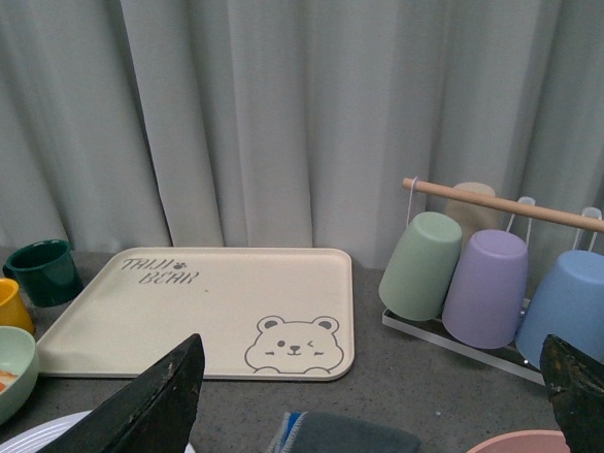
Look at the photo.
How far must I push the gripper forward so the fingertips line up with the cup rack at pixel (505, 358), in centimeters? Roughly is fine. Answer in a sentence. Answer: Depth-wise, along the approach, the cup rack at pixel (505, 358) lies in front of the fingers by 26 centimeters.
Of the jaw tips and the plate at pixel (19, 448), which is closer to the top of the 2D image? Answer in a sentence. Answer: The jaw tips are nearer the top of the 2D image than the plate at pixel (19, 448).
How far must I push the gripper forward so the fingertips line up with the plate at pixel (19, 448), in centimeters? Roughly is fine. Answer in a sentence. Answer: Depth-wise, along the approach, the plate at pixel (19, 448) lies in front of the fingers by 15 centimeters.
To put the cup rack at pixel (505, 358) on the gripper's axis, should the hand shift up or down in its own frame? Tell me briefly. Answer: The gripper should go down.
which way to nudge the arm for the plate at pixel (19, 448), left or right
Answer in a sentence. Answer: With respect to the fingers, the plate at pixel (19, 448) is located on the left.
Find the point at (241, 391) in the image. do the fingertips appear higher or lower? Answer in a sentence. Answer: In the image, the fingertips appear higher than the point at (241, 391).
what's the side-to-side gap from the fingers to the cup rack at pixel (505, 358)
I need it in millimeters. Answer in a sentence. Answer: Seen from the wrist camera, the cup rack at pixel (505, 358) is offset from the fingertips by 187 millimeters right.
